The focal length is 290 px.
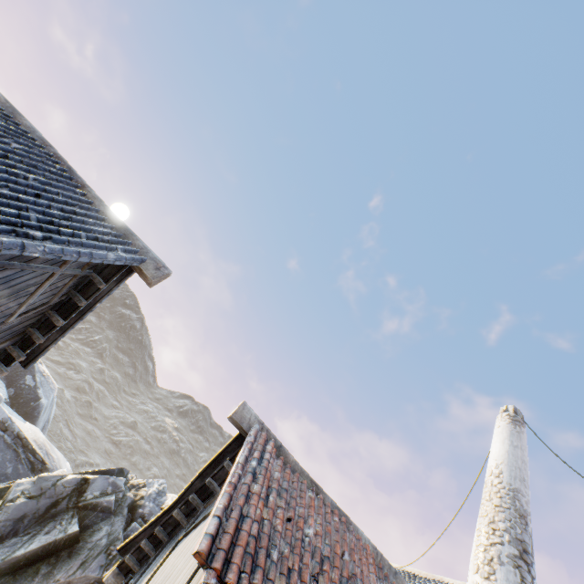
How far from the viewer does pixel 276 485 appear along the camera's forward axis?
14.4ft

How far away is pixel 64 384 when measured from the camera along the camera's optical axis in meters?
49.9

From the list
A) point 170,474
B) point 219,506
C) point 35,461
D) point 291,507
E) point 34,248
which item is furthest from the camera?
point 170,474

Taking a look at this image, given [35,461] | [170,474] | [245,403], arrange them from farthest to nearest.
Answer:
[170,474] → [35,461] → [245,403]

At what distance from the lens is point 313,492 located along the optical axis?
16.4 ft

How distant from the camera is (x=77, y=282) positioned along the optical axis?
4.77 metres

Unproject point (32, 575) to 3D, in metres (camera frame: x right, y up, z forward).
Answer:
(-6.63, -7.24, 7.46)

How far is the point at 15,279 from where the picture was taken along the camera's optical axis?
3779 millimetres

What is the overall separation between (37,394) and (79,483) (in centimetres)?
1434

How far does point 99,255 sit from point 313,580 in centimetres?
499

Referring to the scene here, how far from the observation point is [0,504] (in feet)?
29.0

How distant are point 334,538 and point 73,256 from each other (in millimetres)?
5454

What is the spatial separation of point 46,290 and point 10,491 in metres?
9.19

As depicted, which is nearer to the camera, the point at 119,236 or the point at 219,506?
the point at 219,506

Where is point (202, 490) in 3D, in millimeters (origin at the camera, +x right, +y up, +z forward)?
(-1588, -3507, 5160)

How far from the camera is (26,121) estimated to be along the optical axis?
16.8 feet

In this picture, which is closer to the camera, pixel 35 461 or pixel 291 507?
pixel 291 507

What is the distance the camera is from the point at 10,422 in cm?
1192

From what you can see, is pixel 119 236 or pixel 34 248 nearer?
pixel 34 248

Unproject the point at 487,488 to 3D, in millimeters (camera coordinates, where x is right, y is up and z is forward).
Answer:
(5038, -5061, 7516)

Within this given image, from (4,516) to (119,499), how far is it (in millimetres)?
2888

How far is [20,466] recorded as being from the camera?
11188mm

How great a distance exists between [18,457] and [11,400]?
1062 cm
